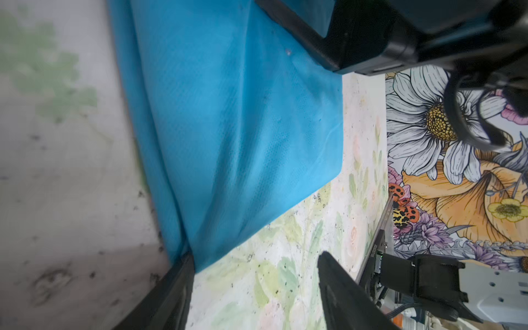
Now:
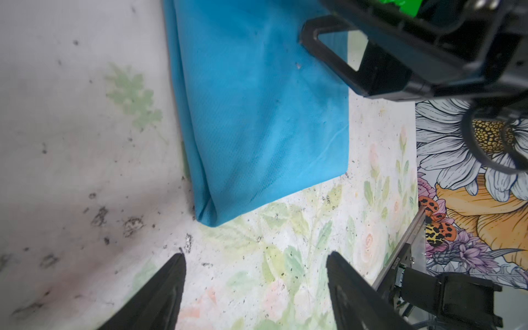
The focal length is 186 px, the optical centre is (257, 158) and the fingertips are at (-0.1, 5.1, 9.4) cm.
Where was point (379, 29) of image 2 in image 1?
out of view
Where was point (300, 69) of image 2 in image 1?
[290, 56]
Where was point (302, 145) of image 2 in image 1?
[298, 150]
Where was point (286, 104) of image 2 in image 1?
[275, 101]
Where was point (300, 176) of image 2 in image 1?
[297, 188]
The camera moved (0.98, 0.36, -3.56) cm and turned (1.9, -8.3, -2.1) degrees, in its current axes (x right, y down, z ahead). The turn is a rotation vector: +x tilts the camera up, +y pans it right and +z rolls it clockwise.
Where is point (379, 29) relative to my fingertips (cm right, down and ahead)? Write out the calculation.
Match in image 1: out of view, so can't triangulate
Estimated depth: about 8.8 cm
Right of the camera: about 5.8 cm
Down from the camera: about -5.7 cm
Offset = (right, down, depth) - fingertips = (5.8, -5.7, 8.8) - (-0.1, 5.1, 9.4) = (5.9, -10.8, -0.6) cm
Would the fingertips close on that exact spot? no
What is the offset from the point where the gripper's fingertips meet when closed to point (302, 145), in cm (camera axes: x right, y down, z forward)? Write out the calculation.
Match in image 1: (298, 150)
Lens distortion: small
Without the rotation = (298, 150) rotated by (-1.9, 8.3, 2.1) degrees = (328, 158)
Disparity in x = 328 - 302 = 26 px
Pixels from centre = 328 - 257 = 71 px
Depth = (focal length * move right - pixels from centre * move ahead) / disparity = (186 * 0.98 - 71 * (-3.56)) / 26 = (182.28 - (-252.76)) / 26 = 435.04 / 26 = 16.7 cm
Right of the camera = (x - centre x) * depth / focal length = (302 - 257) * 16.7 / 186 = 4.0 cm
Down from the camera = (y - centre y) * depth / focal length = (145 - 158) * 16.7 / 186 = -1.2 cm
Offset = (right, down, depth) - fingertips = (4.0, -1.2, 16.7) - (-0.1, 5.1, 9.4) = (4.1, -6.3, 7.3) cm
Would the fingertips close on that exact spot? no
